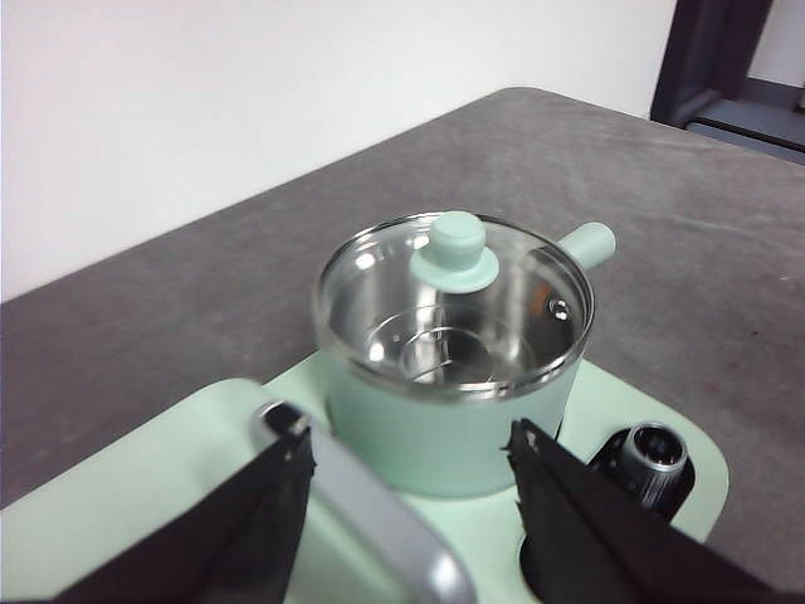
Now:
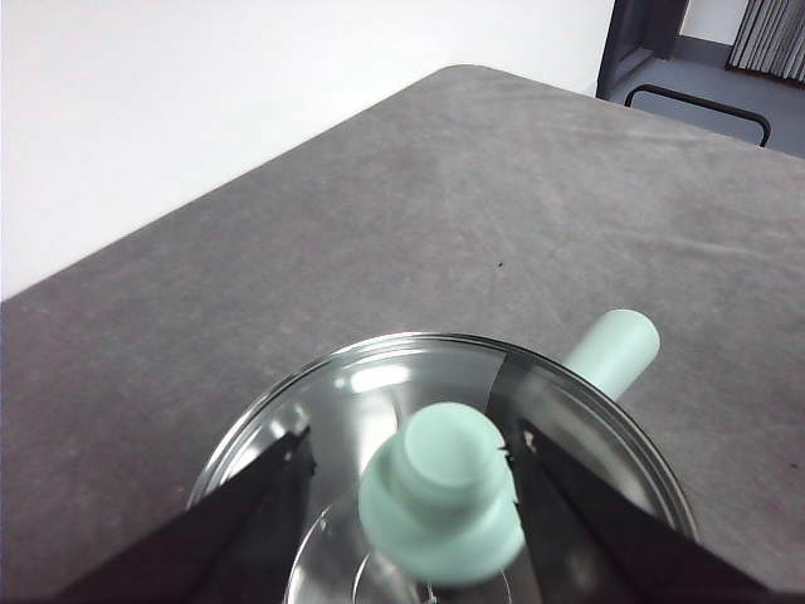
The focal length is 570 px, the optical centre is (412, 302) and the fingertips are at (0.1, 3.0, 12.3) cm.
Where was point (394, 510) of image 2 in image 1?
[428, 265]
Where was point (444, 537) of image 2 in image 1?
[453, 272]
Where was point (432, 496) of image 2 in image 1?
[447, 245]
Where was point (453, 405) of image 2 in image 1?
[464, 212]
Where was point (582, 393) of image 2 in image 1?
[551, 248]
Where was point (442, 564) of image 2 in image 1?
[452, 283]
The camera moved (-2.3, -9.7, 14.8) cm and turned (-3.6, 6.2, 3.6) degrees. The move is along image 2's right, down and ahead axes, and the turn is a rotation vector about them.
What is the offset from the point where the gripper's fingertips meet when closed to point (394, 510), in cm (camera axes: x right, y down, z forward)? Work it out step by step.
Same point in image 1: (428, 265)
Lens distortion: small
With the camera's turn undone = (428, 265) rotated by (3.6, -6.2, -3.6) degrees = (363, 230)
Shift in y = 230 - 510 = -280 px
Pixels from centre = 230 - 302 = -72 px
Depth = (focal length * move down - pixels from centre * move ahead) / shift = (570 * (-9.7) - (-72) * 14.8) / (-280) = (-5529 - (-1065.6)) / (-280) = -4463.4 / (-280) = 15.9 cm
Right of the camera = (x - centre x) * depth / focal length = (394 - 412) * 15.9 / 570 = -0.5 cm
Down from the camera = (y - centre y) * depth / focal length = (510 - 302) * 15.9 / 570 = 5.8 cm
From the fingertips = (right, down, depth) - fingertips = (-0.5, 5.8, 15.9) - (0.1, 3.0, 12.3) = (-0.6, 2.8, 3.6) cm
Between the fingers? no
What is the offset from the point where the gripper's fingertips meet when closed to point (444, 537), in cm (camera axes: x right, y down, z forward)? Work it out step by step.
Same point in image 1: (453, 272)
Lens distortion: small
With the camera's turn undone = (453, 272) rotated by (3.6, -6.2, -3.6) degrees = (388, 235)
Shift in y = 235 - 537 = -302 px
Pixels from centre = 235 - 302 = -67 px
Depth = (focal length * move down - pixels from centre * move ahead) / shift = (570 * (-9.7) - (-67) * 14.8) / (-302) = (-5529 - (-991.6)) / (-302) = -4537.4 / (-302) = 15.0 cm
Right of the camera = (x - centre x) * depth / focal length = (444 - 412) * 15.0 / 570 = 0.8 cm
Down from the camera = (y - centre y) * depth / focal length = (537 - 302) * 15.0 / 570 = 6.2 cm
From the fingertips = (right, down, depth) - fingertips = (0.8, 6.2, 15.0) - (0.1, 3.0, 12.3) = (0.7, 3.2, 2.7) cm
Between the fingers? no
